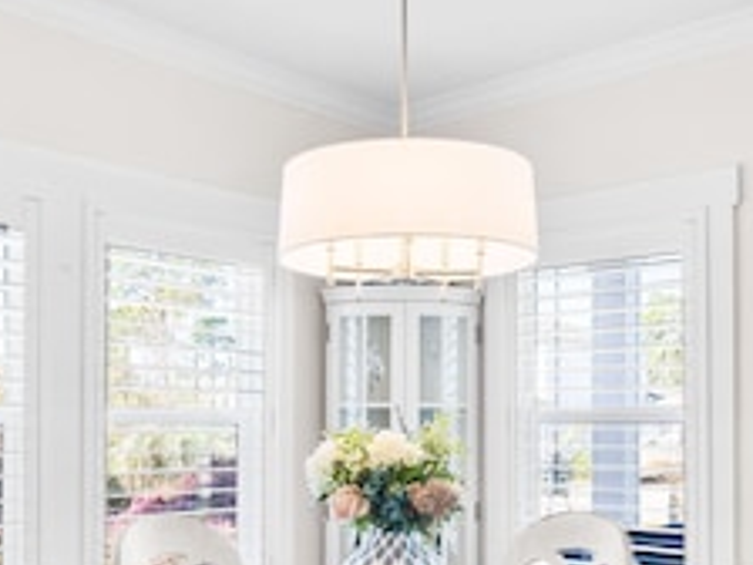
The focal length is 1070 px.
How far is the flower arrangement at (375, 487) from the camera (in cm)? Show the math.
Opposite edges: (306, 481), (463, 482)
True size ≈ 34.3 cm
Apparent size = √((463 - 306)² + (482 - 481)²) = 157 px
Distance = focal length · true size / apparent size = 1070 · 34.3 / 157 = 233.8 cm
